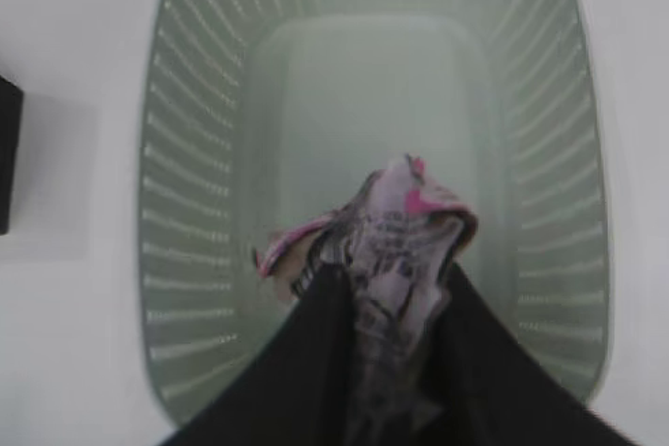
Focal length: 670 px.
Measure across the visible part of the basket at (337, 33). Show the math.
True size ≈ 16.2 cm
Opposite edges: (142, 144), (596, 118)
Apparent size = √((596 − 142)² + (144 − 118)²) = 455 px
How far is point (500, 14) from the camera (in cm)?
31.4
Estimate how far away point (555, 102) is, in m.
0.266
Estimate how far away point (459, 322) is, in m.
0.095
